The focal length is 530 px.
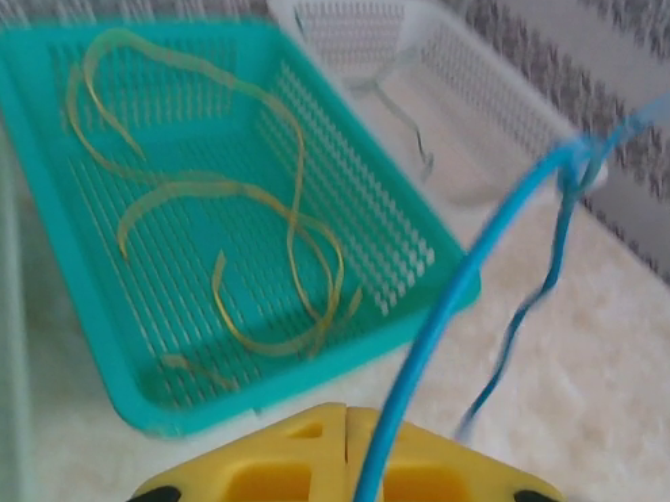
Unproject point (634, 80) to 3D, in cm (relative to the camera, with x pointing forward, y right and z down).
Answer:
(66.1, 38.1, -21.7)

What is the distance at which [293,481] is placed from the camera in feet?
0.240

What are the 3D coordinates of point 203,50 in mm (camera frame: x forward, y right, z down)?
(498, -124, -189)

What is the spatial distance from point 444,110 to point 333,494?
693 millimetres

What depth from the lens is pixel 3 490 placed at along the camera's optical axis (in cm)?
31.0

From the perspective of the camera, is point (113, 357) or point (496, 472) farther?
point (113, 357)

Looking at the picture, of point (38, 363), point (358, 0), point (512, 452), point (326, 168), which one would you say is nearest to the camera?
point (38, 363)

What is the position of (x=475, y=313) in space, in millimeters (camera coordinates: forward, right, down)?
(513, 136, 60)

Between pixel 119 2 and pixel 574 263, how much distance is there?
56.1cm

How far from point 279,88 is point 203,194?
131mm

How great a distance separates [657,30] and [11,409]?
0.752 metres

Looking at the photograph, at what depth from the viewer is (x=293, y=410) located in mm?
396

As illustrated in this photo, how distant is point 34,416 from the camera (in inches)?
13.36

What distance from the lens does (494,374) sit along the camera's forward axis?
0.472 metres

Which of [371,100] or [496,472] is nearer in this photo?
[496,472]

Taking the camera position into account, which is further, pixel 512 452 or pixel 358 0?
pixel 358 0

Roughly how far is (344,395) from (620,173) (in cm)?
52.8

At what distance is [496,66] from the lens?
633 mm

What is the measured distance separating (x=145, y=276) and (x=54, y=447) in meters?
0.138

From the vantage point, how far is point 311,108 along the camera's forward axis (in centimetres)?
49.3

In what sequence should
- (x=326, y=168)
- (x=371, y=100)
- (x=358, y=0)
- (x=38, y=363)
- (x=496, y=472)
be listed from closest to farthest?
(x=496, y=472) < (x=38, y=363) < (x=326, y=168) < (x=358, y=0) < (x=371, y=100)

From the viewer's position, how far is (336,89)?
490 millimetres

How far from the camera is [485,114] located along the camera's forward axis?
660 mm
